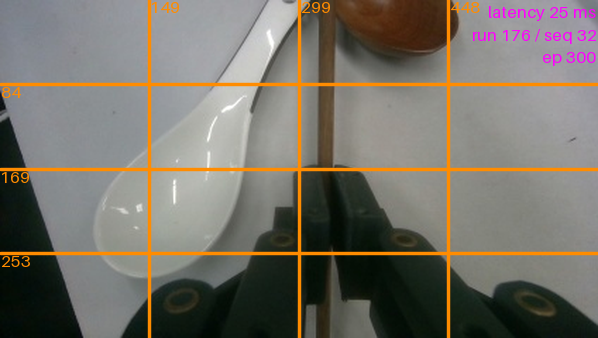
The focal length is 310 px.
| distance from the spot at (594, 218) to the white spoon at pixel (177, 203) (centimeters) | 15.4 |
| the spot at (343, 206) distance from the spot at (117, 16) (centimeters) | 13.4 |
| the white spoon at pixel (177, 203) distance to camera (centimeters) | 10.7 |
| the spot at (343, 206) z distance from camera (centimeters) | 7.6 |
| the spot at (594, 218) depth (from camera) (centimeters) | 11.4 |
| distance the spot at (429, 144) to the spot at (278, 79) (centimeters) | 6.6 |
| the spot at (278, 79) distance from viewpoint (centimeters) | 12.7 |
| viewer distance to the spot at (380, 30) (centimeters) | 11.4 |
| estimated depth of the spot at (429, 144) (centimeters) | 12.1 |
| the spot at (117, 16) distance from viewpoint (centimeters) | 13.5 |
